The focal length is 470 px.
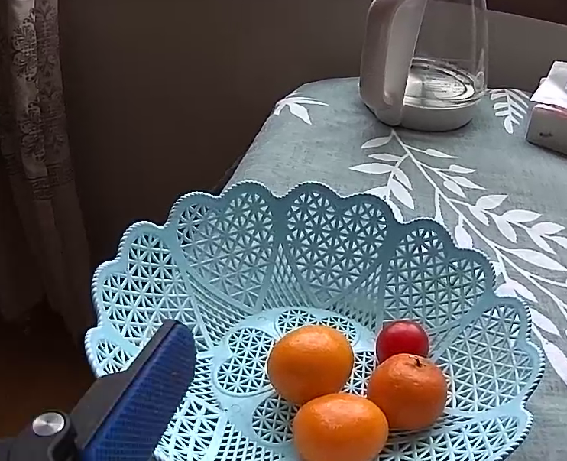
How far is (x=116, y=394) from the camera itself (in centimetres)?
9.0

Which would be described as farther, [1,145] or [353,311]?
[1,145]

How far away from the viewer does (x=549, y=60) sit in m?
0.656

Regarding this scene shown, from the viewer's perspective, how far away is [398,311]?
0.924 feet

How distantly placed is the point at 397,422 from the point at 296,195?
15.6 cm

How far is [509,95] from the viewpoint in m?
0.592

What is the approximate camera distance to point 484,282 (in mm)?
255

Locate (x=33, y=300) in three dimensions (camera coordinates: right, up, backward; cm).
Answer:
(-69.4, -19.9, -115.2)

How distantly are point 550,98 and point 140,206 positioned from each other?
2.852 ft

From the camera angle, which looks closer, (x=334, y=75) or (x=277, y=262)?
(x=277, y=262)

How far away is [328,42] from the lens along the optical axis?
0.743m

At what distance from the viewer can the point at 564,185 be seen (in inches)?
15.94

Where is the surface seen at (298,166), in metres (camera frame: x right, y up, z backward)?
(0.013, 0.056, -0.413)

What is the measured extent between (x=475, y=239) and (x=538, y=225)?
0.222 feet

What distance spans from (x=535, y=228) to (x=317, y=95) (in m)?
0.323

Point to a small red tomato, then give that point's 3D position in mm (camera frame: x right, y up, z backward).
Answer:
[401,340], at (62, -60, -243)

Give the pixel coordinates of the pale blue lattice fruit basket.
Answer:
[202, 258]

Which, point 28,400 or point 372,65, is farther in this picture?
point 28,400

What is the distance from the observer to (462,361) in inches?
9.43
